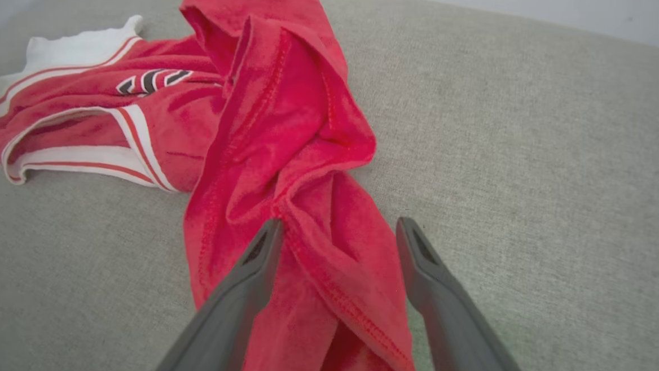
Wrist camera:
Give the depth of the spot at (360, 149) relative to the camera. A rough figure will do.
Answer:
0.15 metres.
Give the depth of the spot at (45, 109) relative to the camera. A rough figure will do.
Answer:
0.21 metres.
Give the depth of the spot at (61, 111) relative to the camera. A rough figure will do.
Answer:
0.21 metres.
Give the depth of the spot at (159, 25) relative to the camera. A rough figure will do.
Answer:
0.31 metres.
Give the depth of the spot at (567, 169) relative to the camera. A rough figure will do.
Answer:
0.18 metres.
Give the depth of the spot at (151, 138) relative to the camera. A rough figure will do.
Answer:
0.17 metres.
